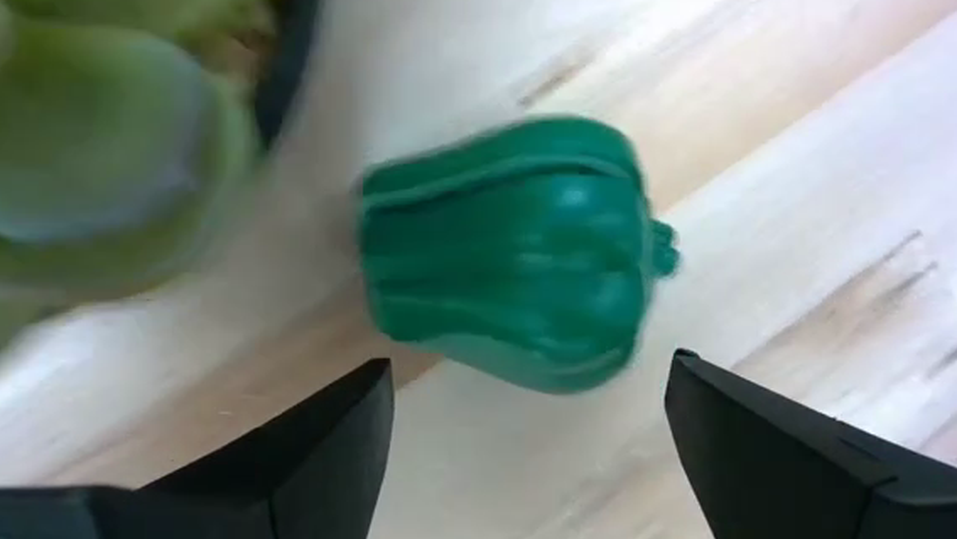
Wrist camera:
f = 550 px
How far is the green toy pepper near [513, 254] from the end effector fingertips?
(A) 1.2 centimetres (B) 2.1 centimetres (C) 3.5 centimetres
C
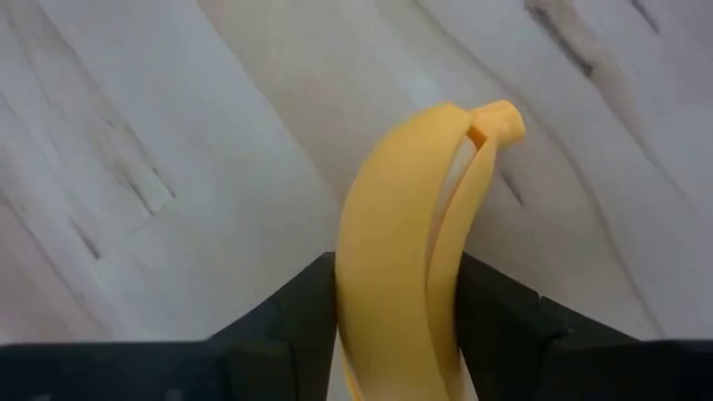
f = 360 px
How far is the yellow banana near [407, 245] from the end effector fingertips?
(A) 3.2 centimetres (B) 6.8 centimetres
A
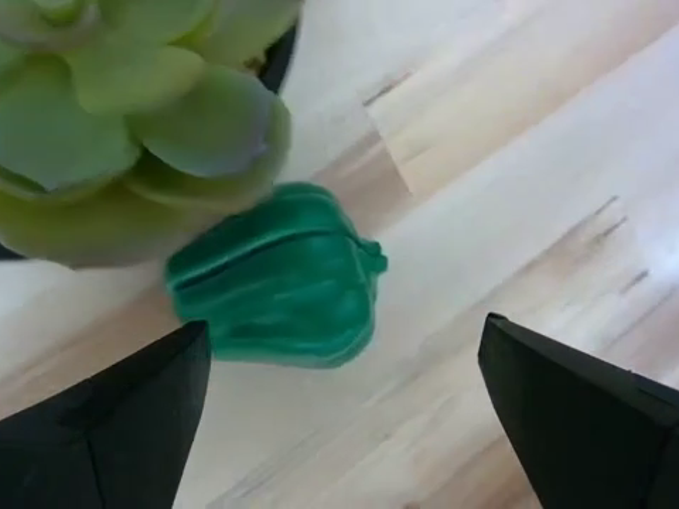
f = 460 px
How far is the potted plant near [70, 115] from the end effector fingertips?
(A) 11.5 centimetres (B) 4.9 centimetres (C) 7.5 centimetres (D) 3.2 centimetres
C
